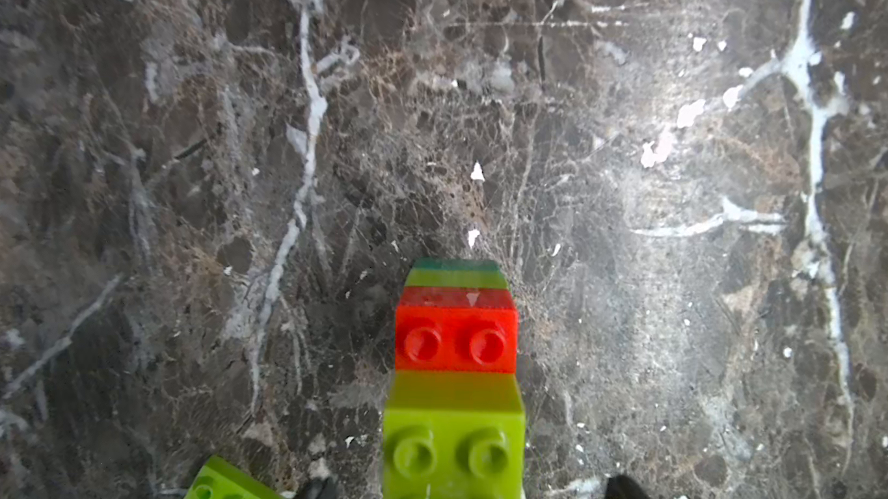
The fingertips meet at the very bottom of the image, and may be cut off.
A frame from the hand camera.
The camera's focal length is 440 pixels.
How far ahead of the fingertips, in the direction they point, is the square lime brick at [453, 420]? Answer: Around 0.007 m to go.
